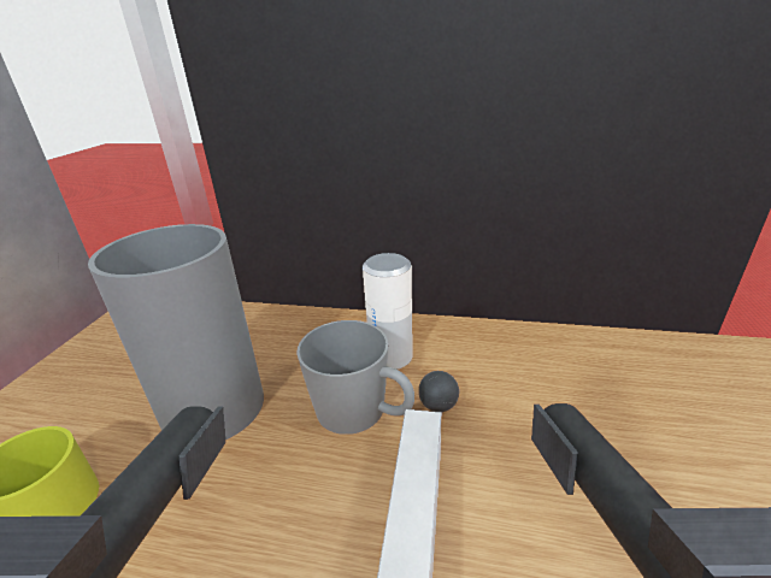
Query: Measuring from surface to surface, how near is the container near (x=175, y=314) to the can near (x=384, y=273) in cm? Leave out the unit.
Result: 13
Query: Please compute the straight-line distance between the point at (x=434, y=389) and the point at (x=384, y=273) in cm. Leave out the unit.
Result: 13
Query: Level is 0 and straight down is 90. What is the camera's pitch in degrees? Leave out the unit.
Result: 30
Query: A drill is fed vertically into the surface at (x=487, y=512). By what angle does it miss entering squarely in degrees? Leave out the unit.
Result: 0
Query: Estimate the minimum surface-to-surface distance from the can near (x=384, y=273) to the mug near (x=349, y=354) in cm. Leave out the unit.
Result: 2
